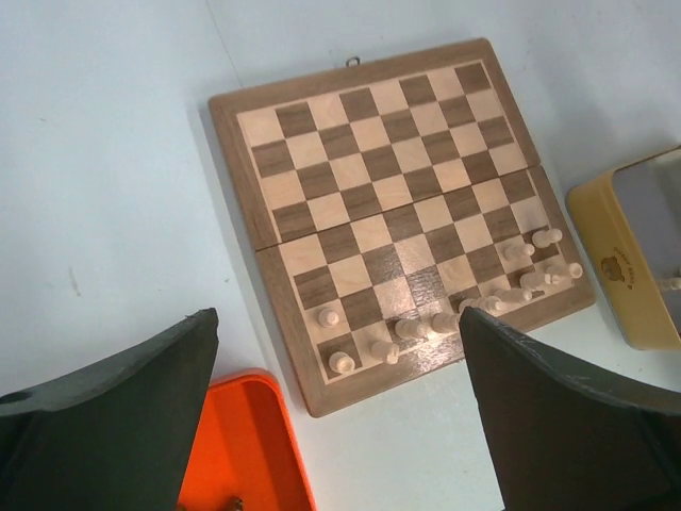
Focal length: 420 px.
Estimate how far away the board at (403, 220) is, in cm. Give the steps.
Physical size ≈ 28.1 cm
Edges: (351, 68), (453, 361)
Apparent size = √((453 − 351)² + (361 − 68)²) = 310 px
Distance from the camera = focal length × physical size ÷ apparent size = 420 × 28.1 ÷ 310 = 38.1 cm
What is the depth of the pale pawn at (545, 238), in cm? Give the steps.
Physical size ≈ 2.5 cm
Edges: (532, 238), (561, 238)
Apparent size = 561 − 532 = 29 px
Distance from the camera = focal length × physical size ÷ apparent size = 420 × 2.5 ÷ 29 = 36.2 cm
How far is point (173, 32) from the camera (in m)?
0.386
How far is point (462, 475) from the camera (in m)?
0.364
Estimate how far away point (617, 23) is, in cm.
48.5
